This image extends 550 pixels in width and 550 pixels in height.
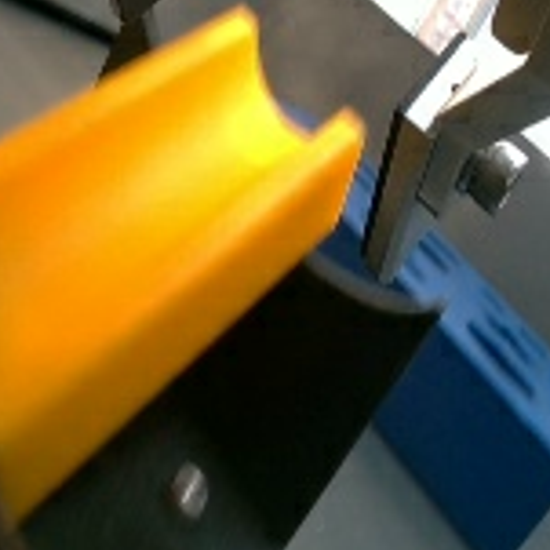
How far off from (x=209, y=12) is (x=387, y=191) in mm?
461

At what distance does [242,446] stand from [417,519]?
0.115 m

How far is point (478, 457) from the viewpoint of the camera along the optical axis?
261mm

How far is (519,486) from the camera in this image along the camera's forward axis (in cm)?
25.4

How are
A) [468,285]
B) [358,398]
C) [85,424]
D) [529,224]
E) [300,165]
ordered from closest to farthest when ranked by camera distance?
[85,424] → [300,165] → [358,398] → [468,285] → [529,224]

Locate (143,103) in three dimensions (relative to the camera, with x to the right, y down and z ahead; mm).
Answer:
(-32, -31, 133)

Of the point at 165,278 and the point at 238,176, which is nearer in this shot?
the point at 165,278

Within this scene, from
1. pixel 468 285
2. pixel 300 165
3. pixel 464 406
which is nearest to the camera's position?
pixel 300 165

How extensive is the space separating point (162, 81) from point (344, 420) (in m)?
0.081

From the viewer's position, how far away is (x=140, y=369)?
0.376 feet

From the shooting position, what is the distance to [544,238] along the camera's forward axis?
0.533 metres

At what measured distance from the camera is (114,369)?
10.7cm

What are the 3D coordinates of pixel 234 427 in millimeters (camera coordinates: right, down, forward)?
(-12, 33, 167)

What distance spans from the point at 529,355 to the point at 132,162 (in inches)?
12.29

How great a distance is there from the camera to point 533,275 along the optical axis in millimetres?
532

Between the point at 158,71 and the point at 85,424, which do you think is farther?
the point at 158,71

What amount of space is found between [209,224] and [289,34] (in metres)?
0.528

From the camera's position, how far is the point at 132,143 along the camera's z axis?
0.435 feet

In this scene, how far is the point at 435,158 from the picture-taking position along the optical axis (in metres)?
0.115

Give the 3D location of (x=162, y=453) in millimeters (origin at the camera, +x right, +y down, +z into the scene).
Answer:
(-30, 36, 154)

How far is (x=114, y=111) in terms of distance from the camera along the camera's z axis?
0.128 metres

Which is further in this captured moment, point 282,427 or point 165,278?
point 282,427

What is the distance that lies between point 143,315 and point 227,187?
1.65 inches
